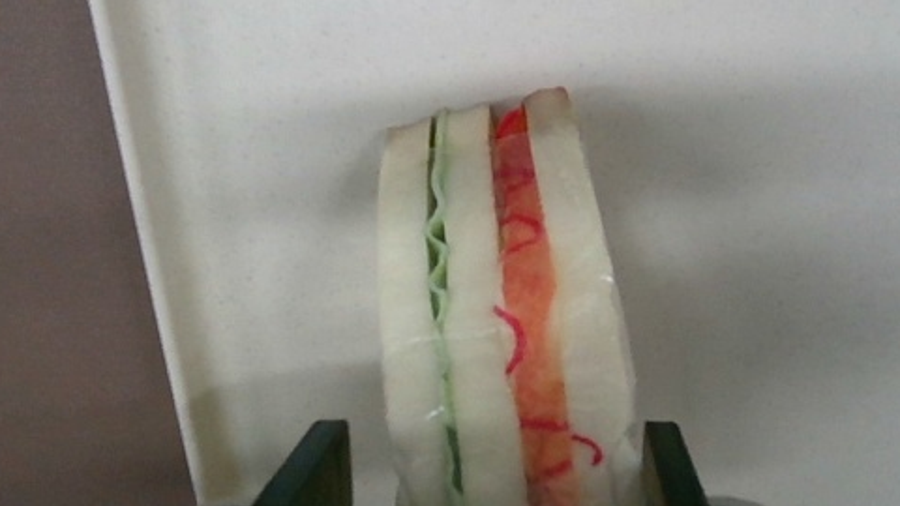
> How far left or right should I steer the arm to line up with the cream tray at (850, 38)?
My estimate is 3.5 in to the right.
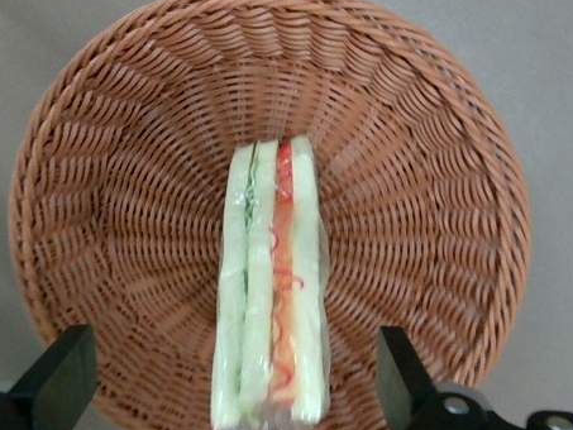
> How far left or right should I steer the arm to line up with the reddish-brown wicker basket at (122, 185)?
My estimate is 3.5 in to the left.
